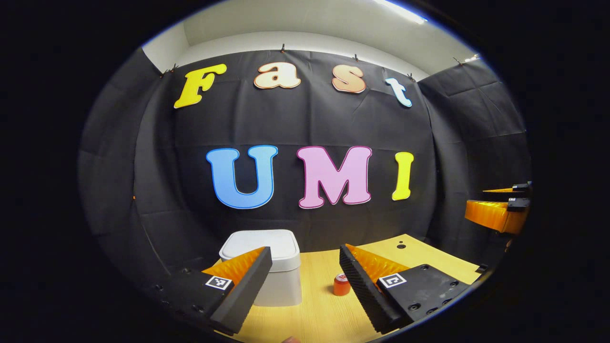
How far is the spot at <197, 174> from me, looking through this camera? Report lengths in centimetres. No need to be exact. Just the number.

60

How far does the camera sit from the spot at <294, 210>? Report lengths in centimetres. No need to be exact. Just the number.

69

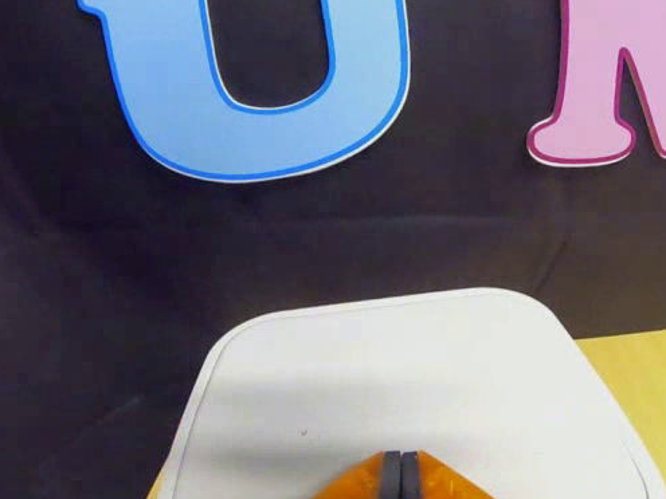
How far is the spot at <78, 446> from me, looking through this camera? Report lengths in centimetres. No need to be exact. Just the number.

57

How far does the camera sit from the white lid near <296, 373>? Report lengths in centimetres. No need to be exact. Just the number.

23

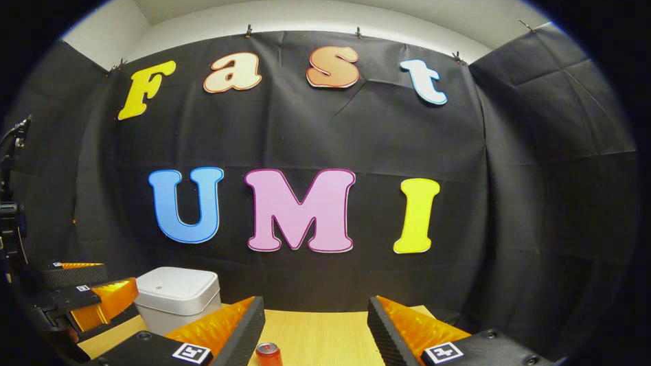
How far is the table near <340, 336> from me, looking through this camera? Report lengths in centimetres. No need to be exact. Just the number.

58

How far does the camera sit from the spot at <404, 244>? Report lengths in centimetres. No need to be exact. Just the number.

73

